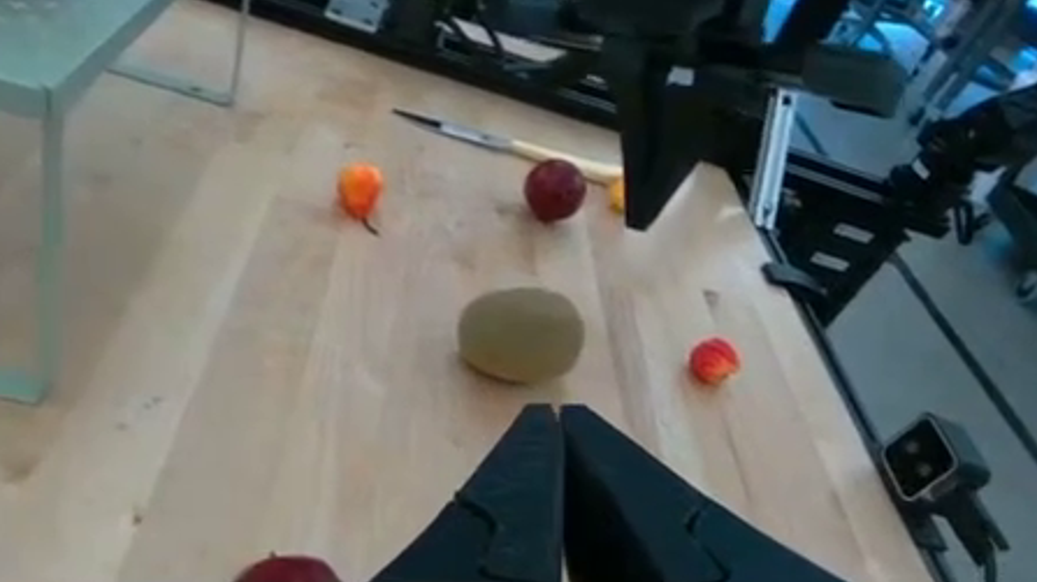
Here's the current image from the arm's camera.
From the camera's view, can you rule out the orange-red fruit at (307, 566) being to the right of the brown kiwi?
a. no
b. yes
b.
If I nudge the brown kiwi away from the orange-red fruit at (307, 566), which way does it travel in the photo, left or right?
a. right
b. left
a.
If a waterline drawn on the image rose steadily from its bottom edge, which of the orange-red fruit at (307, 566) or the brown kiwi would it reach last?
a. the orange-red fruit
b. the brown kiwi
b.
